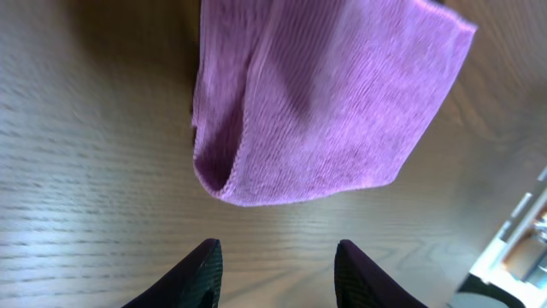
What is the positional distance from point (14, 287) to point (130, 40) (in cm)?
12.5

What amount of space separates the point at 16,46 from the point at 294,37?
0.096 metres

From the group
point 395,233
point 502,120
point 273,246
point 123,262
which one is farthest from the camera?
point 502,120

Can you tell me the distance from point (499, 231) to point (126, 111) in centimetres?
109.2

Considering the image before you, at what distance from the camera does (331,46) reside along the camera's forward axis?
0.116 meters

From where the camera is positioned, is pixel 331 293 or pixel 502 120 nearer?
pixel 331 293

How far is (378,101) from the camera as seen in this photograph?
0.151m

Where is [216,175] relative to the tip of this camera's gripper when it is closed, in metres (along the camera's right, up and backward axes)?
(-0.026, 0.024, -0.030)

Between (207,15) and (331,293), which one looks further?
(331,293)

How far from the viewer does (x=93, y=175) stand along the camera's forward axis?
123mm

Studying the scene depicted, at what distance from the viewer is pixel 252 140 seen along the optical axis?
121mm

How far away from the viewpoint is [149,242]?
0.157 m

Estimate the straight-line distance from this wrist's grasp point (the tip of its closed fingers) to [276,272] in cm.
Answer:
16.7

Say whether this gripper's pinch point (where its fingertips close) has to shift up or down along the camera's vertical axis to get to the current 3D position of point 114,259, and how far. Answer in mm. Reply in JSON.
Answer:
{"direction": "down", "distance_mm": 23}

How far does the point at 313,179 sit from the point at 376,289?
9.8 cm

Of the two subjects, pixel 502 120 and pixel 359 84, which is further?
pixel 502 120

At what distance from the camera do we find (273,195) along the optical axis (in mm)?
146

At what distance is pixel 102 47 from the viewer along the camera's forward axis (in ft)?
0.342

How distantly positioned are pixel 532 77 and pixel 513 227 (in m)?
0.908

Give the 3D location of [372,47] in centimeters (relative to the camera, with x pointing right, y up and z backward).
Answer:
(4.5, 5.0, -12.9)

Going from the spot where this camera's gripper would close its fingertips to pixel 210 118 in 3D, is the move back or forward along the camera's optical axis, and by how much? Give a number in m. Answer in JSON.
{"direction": "forward", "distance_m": 0.024}

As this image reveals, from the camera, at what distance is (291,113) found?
123 mm

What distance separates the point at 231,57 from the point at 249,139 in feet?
0.111

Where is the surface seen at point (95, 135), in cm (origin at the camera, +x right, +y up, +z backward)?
(-7.6, 0.8, -11.7)

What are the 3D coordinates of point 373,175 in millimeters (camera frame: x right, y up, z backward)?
(70, -15, -196)

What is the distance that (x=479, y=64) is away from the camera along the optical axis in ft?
0.916

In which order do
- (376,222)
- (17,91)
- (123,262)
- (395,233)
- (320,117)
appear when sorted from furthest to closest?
(395,233) > (376,222) > (123,262) > (320,117) > (17,91)
